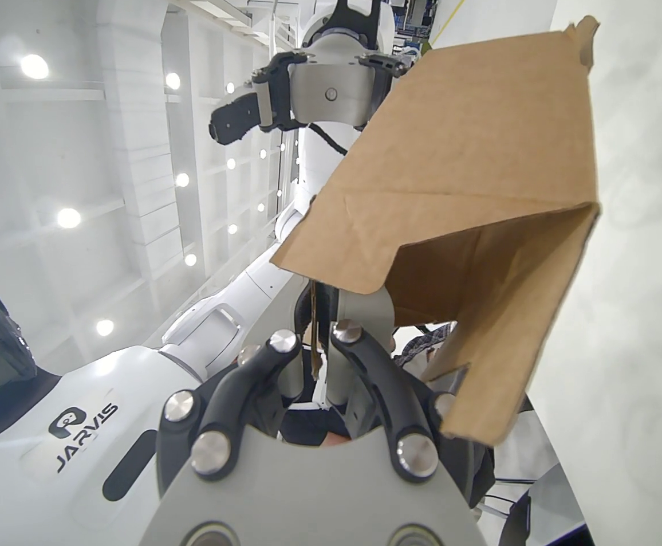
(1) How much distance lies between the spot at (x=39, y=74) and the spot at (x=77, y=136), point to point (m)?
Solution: 0.71 meters.
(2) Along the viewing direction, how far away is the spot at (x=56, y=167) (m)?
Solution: 2.90 meters.
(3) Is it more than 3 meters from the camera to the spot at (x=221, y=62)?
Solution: Yes.
